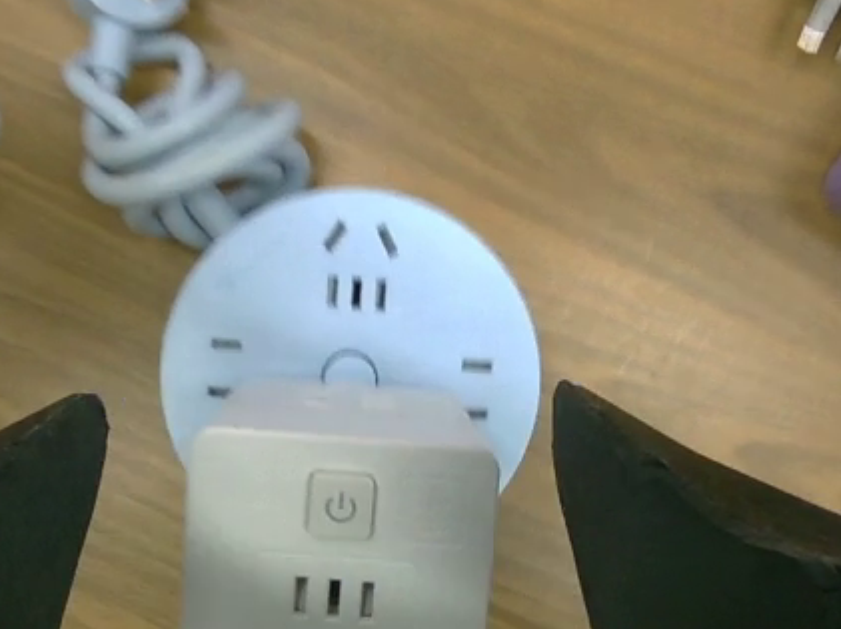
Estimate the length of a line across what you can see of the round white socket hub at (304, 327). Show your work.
Physical size ≈ 9.5 cm
Opposite edges: (170, 317), (536, 347)
Size in the image = √((536 − 170)² + (347 − 317)²) = 367 px
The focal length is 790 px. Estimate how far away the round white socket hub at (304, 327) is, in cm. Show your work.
Distance from the camera = focal length × physical size / size in the image = 790 × 9.5 / 367 = 20.4 cm
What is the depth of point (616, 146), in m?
0.239
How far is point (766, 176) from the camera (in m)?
0.239
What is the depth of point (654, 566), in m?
0.099
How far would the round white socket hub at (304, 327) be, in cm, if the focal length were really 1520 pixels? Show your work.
Distance from the camera = focal length × physical size / size in the image = 1520 × 9.5 / 367 = 39.3 cm
